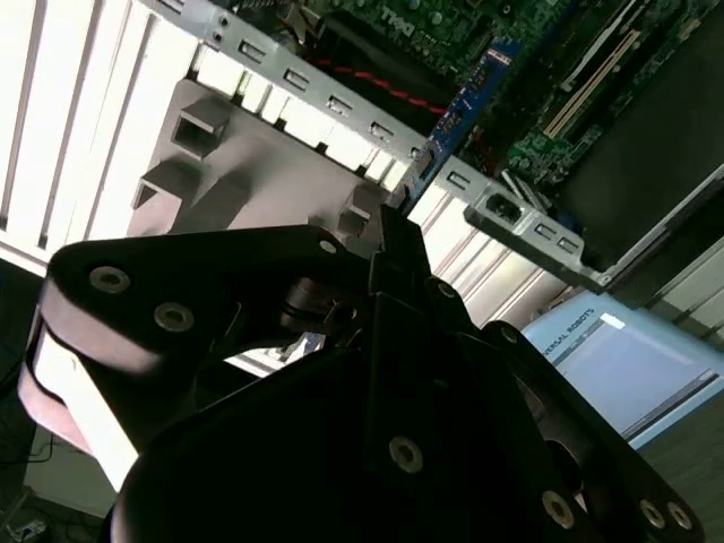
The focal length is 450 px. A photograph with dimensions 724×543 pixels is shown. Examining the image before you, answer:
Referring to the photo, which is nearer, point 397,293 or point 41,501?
point 397,293

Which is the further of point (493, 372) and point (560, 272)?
point (560, 272)

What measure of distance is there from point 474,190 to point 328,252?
0.13m

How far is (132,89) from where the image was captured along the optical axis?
37.0 centimetres

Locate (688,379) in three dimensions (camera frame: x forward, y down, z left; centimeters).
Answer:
(46.6, 11.8, -34.5)

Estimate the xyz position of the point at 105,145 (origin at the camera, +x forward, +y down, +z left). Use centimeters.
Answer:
(39.6, -10.9, 22.7)

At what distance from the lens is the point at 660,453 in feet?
6.19

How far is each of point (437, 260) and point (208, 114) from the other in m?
0.24

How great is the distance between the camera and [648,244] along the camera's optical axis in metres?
0.23

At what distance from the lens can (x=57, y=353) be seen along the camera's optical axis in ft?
0.25

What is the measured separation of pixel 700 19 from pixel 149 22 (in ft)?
1.31

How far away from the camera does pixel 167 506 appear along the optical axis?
2.08 inches

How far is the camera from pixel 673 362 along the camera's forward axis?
1.486ft

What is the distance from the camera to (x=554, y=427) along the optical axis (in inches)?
4.14

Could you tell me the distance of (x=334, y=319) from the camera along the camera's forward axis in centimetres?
11.4

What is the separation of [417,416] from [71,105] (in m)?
0.43

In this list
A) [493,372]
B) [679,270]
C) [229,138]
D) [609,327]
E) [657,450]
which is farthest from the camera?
[657,450]

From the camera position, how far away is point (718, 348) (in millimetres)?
457

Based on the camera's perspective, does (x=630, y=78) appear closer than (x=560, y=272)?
No

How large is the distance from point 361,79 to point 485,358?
15.4cm

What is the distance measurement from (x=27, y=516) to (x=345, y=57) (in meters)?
3.03

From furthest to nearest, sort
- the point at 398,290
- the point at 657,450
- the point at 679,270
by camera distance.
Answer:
the point at 657,450 > the point at 679,270 > the point at 398,290

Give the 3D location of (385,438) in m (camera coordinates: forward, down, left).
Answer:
(0.068, 0.026, -0.004)
